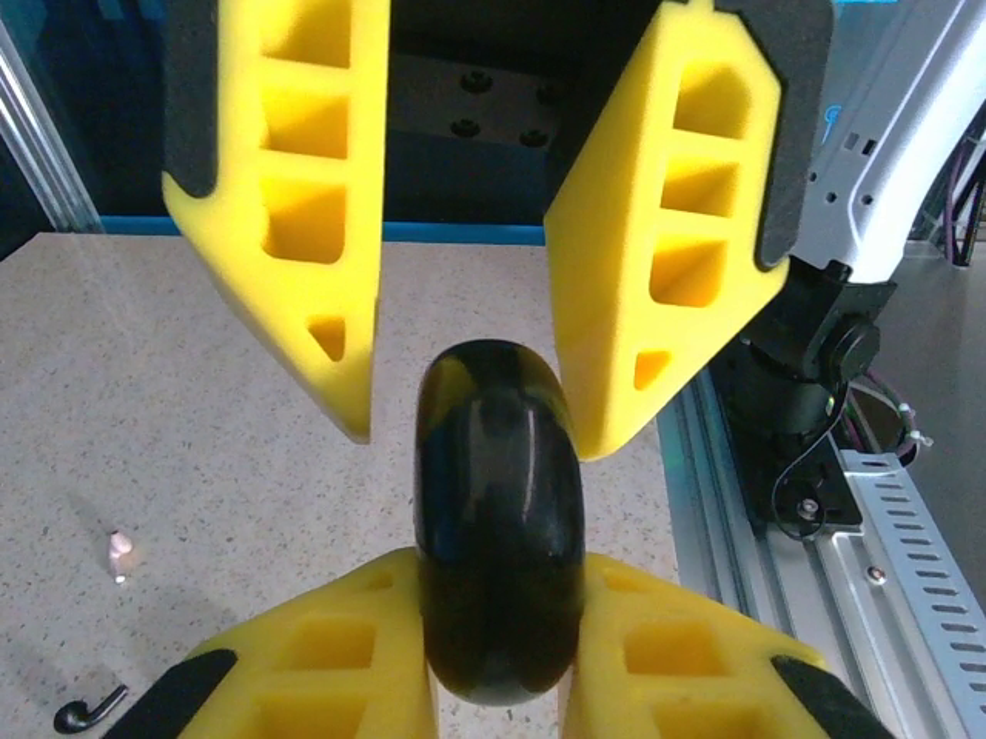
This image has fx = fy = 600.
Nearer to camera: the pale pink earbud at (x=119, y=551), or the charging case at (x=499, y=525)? the charging case
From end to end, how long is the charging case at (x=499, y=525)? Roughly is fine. around 4 centimeters
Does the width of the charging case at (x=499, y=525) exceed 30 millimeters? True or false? false
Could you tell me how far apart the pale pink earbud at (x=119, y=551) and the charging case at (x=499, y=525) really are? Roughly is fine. around 41 centimeters
